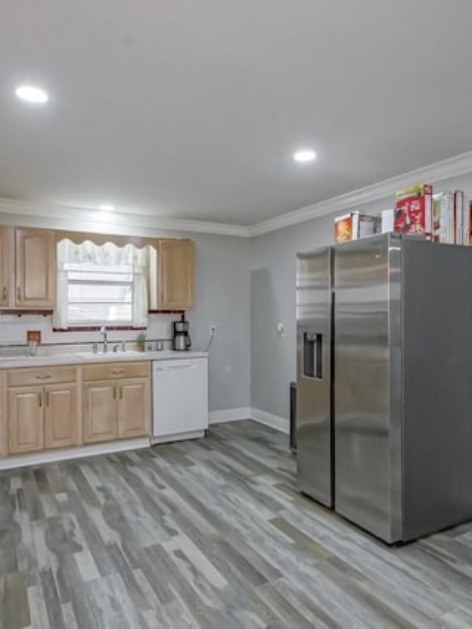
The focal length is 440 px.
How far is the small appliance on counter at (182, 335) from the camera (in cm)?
527.3
